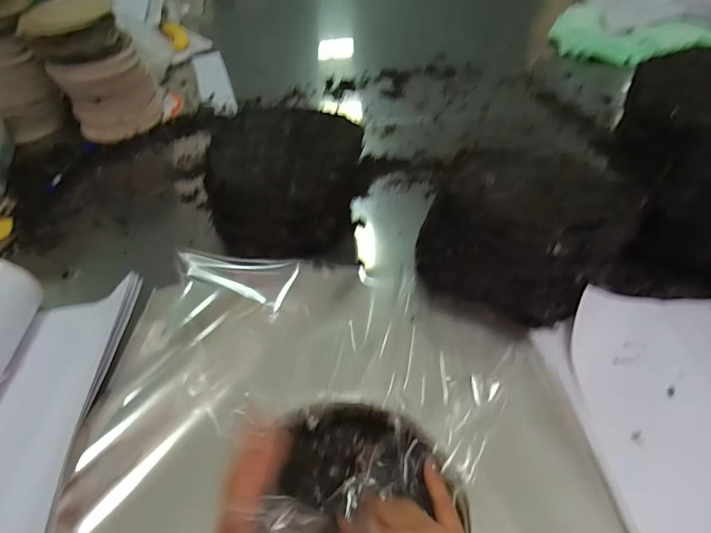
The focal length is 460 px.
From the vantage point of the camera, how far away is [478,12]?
1.12 meters

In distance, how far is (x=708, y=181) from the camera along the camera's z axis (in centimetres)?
50.5

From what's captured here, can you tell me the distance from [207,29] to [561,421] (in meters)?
1.30

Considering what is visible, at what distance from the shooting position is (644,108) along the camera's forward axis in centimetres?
51.4

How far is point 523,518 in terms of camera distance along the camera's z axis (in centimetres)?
39.4

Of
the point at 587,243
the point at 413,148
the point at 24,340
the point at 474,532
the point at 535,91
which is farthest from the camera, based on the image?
the point at 535,91

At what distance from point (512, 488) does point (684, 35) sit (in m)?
1.03

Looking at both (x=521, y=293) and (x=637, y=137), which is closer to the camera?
(x=521, y=293)

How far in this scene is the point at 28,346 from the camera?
1.613 feet

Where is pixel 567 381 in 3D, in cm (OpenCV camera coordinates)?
(20.2, 11.1, 46.1)

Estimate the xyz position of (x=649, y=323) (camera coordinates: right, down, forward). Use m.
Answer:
(0.309, 0.060, 0.516)

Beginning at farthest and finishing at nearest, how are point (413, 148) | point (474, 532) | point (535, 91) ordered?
point (535, 91)
point (413, 148)
point (474, 532)

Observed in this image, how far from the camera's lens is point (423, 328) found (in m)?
0.50

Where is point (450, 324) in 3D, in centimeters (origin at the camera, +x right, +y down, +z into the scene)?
(10.3, 6.4, 51.4)

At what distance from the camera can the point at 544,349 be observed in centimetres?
48.6

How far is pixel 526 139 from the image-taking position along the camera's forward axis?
2.710 ft

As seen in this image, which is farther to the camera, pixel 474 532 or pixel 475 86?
pixel 475 86

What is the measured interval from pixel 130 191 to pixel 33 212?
0.14 m

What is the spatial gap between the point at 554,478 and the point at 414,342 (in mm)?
167

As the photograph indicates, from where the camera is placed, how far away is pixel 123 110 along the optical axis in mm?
786

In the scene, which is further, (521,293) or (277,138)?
(277,138)

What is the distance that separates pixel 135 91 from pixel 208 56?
282mm

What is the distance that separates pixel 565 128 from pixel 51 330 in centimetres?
87.9
